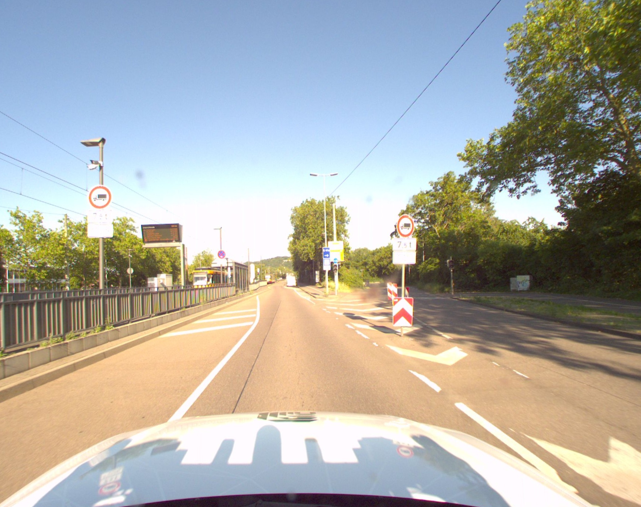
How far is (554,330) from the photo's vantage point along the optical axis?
37.5ft

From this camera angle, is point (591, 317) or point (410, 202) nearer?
point (591, 317)

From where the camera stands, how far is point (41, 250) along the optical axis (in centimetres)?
3773

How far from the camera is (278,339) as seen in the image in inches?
386

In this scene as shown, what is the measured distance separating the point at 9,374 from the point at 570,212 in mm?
32066

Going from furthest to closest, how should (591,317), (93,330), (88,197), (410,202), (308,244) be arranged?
(308,244) → (410,202) → (591,317) → (88,197) → (93,330)

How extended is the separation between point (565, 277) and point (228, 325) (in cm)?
2407

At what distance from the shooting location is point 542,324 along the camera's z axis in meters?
13.0

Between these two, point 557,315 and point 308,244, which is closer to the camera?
point 557,315

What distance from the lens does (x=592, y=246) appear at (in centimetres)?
2153

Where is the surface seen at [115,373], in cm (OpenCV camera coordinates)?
(-365, 210, 587)

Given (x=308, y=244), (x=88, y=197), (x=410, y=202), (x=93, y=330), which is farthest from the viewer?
(x=308, y=244)

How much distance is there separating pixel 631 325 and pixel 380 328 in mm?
6602

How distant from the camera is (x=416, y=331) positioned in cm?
1126

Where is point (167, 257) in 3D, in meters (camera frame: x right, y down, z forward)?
(-34.33, 0.83, 76.03)

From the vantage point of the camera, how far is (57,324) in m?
6.18

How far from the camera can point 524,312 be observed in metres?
16.1

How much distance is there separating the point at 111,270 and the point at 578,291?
204ft

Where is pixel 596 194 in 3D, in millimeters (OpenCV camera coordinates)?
(14080, -2947, 20535)

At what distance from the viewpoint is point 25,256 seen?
122ft

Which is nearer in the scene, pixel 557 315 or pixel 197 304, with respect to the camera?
pixel 557 315

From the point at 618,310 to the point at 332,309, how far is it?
38.9 feet

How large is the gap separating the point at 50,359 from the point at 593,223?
78.3ft
